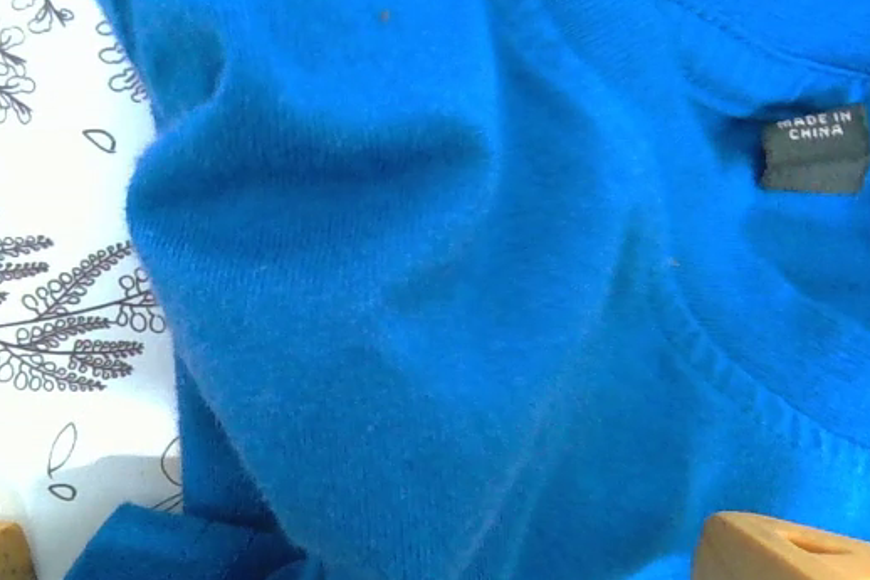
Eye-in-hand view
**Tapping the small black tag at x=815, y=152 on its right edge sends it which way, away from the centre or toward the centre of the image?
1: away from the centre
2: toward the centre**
2

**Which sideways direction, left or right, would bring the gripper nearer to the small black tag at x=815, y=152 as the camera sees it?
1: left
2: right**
2

